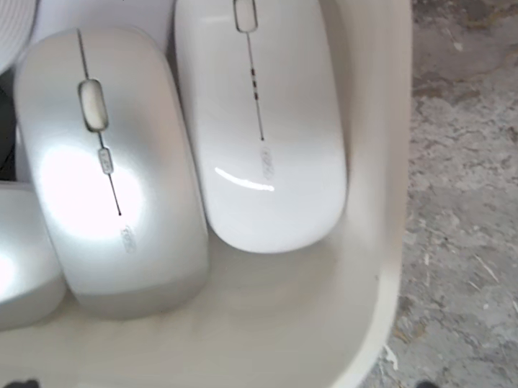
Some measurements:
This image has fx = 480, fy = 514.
how long is the thing, the grey mouse @ (105,142)
Report lengths in cm.
Answer: Around 10.3 centimeters long.
Does the grey mouse @ (105,142) measure less than 2 centimeters from side to side? True or false?
Answer: false
